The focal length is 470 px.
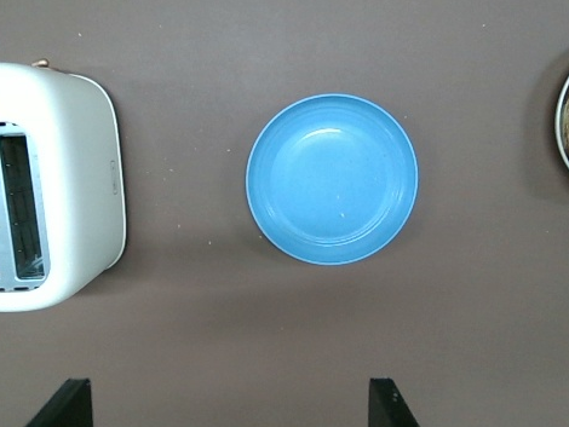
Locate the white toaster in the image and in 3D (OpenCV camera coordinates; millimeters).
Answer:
(22, 188), at (-238, -23, 412)

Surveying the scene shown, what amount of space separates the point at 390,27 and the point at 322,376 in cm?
43.5

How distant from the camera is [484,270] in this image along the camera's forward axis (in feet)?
1.947

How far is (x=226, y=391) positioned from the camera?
1.983ft

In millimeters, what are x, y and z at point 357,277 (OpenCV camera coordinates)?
(90, 79, 587)

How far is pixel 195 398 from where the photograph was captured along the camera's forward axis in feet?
1.983

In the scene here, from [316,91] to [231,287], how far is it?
0.258 metres

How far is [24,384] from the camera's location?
0.590 m

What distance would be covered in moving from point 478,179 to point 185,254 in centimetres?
36.6

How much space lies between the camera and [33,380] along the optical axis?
23.22 inches

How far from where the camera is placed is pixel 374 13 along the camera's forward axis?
0.535 metres

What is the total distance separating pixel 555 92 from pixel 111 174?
20.45 inches

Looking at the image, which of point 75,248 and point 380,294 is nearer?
point 75,248

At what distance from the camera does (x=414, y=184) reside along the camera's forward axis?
0.547 metres

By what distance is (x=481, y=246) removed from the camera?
58.8cm

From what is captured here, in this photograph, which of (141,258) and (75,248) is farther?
(141,258)

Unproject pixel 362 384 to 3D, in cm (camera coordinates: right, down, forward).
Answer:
(10.0, 22.0, 61.1)

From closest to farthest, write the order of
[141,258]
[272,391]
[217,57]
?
[217,57], [141,258], [272,391]
